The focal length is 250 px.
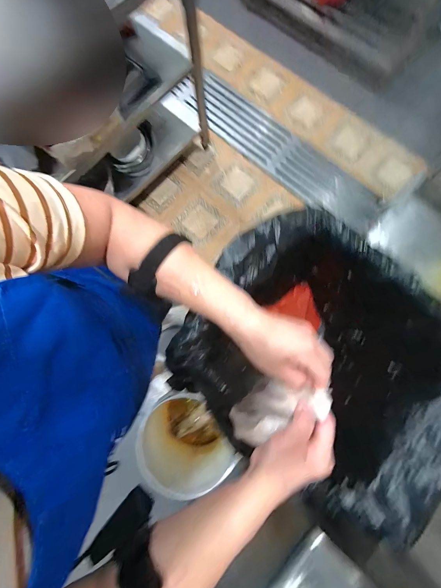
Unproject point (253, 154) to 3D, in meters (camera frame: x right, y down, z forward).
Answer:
(0.194, -0.815, 1.402)

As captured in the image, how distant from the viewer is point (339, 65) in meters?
1.457

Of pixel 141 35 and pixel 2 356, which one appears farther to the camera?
pixel 141 35

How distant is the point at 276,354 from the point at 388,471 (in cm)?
40.4

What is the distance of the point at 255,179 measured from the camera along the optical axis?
4.522ft

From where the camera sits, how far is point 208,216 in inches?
51.95

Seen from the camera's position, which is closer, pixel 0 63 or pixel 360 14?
pixel 0 63

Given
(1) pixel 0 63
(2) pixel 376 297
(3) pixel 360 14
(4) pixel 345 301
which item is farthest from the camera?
(3) pixel 360 14

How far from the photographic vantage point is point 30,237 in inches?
7.78

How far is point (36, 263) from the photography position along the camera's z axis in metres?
0.215

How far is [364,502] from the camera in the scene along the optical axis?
461 millimetres

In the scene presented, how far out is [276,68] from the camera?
5.147 feet

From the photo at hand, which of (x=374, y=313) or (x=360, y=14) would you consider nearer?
(x=374, y=313)

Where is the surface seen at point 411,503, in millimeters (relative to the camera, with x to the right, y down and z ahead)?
(333, 361, 453)

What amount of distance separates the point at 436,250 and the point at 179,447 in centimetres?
114.8

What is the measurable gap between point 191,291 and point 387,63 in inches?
78.40

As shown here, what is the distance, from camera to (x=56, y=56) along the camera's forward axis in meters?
0.785

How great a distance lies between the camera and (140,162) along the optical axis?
107.0 cm

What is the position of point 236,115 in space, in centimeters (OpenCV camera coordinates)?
(9.7, -106.9, 142.8)

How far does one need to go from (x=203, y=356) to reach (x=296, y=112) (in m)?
1.640

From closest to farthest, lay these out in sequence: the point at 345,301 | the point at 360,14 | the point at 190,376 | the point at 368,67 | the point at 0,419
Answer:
1. the point at 0,419
2. the point at 190,376
3. the point at 345,301
4. the point at 360,14
5. the point at 368,67

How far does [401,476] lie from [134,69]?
1341mm

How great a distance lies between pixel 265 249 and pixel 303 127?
1402 millimetres
